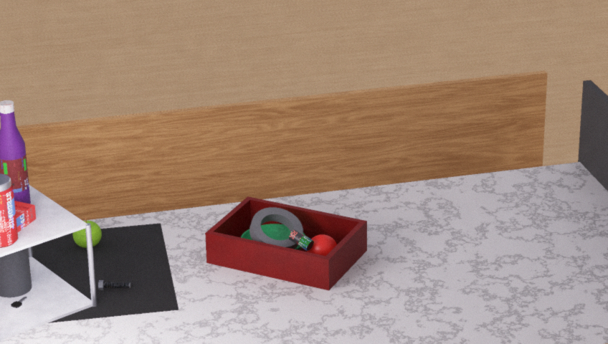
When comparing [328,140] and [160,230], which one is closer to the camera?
[160,230]

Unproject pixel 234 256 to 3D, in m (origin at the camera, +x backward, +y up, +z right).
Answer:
(-3.487, -0.184, -0.153)

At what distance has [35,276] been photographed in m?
3.470

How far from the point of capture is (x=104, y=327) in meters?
3.283

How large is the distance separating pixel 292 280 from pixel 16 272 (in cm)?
58.8

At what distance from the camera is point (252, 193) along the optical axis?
4.129 m

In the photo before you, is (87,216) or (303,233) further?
(87,216)

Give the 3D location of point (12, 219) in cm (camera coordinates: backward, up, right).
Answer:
(-318.2, -9.5, -58.2)

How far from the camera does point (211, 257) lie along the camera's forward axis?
3.517 meters

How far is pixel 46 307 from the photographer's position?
10.984 ft

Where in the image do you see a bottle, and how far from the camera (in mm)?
[13, 153], 3297 mm

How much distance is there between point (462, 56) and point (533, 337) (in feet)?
12.693

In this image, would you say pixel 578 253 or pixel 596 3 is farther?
pixel 596 3

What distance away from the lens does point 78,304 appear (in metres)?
3.359

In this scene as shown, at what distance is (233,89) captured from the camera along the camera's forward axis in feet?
21.906

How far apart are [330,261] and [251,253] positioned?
0.614ft

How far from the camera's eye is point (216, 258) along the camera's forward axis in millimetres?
3512

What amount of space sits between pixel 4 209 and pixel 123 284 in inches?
14.66
